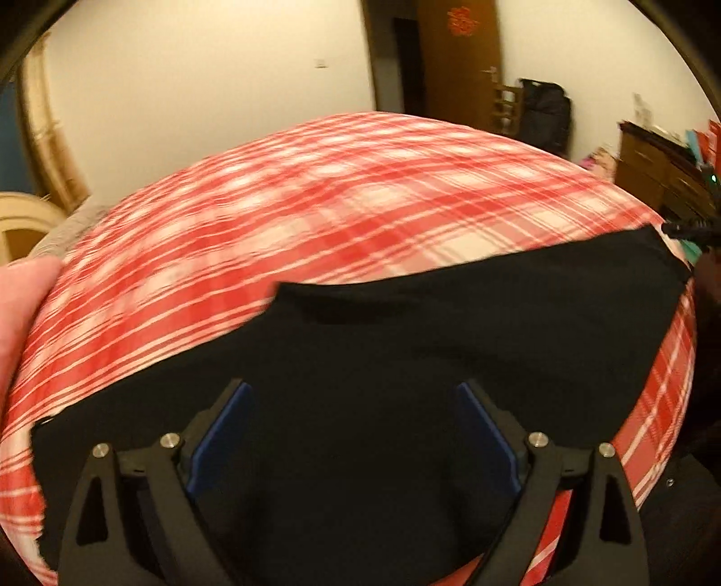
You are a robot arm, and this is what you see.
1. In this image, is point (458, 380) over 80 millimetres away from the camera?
Yep
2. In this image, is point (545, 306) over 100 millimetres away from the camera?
Yep
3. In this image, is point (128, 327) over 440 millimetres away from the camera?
Nope
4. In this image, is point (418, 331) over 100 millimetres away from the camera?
Yep
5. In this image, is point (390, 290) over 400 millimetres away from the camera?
Nope
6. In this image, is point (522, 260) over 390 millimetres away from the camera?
Nope
